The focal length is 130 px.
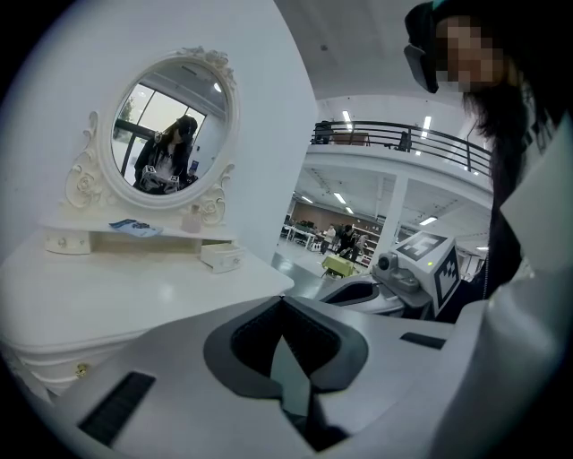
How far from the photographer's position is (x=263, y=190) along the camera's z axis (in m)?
0.83

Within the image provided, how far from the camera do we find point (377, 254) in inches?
83.94

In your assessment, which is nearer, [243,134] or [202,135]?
[202,135]

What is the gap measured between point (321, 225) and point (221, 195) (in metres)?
4.53

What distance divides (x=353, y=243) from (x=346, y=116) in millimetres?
4589

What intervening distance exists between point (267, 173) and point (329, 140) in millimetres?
3112

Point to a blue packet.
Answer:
[134, 228]

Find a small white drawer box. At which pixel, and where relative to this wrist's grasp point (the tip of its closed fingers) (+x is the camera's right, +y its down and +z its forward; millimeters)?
(222, 256), offset (-220, 37, 317)

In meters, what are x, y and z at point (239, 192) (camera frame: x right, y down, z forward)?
(-0.245, -0.201, 0.685)

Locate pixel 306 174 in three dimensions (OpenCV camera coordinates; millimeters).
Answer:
(629, -1655, 3814)

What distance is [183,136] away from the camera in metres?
0.40

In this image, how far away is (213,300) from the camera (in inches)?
11.79

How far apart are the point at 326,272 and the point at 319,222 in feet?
6.92

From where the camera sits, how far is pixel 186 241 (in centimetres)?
48.8

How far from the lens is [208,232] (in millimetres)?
529

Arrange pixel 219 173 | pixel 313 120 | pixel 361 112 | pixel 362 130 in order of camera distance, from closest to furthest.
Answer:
pixel 219 173
pixel 313 120
pixel 362 130
pixel 361 112

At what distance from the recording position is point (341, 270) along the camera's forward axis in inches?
114.77

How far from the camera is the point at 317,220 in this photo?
489.1 cm

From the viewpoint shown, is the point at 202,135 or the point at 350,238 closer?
the point at 202,135

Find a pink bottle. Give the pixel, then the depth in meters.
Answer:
(192, 219), 0.449 meters
